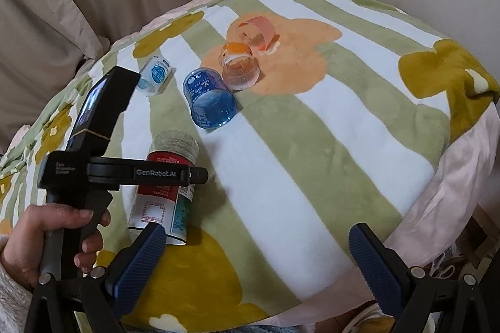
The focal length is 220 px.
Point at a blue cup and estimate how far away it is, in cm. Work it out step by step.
Pixel: (212, 104)
Endpoints: (189, 107), (228, 87)
Apparent size = √((228 − 189)² + (107 − 87)²) = 44 px
True size ≈ 5.9 cm
Depth = focal length × true size ÷ apparent size = 220 × 5.9 ÷ 44 = 29.5 cm
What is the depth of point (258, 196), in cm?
23.8
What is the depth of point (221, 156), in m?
0.279
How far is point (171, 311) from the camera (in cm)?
20.0
